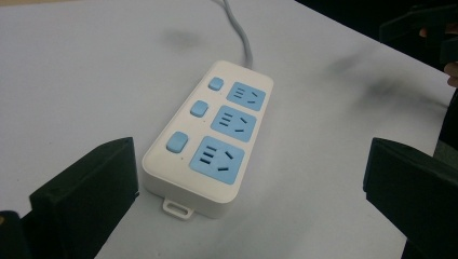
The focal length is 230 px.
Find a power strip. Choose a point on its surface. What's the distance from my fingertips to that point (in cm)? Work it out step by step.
Where the fingertips would meet: at (250, 143), depth ≈ 11.2 cm
Power strip: at (211, 134), depth ≈ 18.7 cm
Forward = object depth - fingertip depth = 18.7 - 11.2 = 7.5 cm
Right of the fingertips ≈ -2.4 cm
Down from the fingertips ≈ -0.2 cm
Distance = √(forward² + right² + down²) = √(7.5² + (-2.4)² + (-0.2)²) = 7.9 cm
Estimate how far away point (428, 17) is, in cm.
27.9
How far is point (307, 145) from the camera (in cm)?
24.3
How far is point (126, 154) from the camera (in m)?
0.080
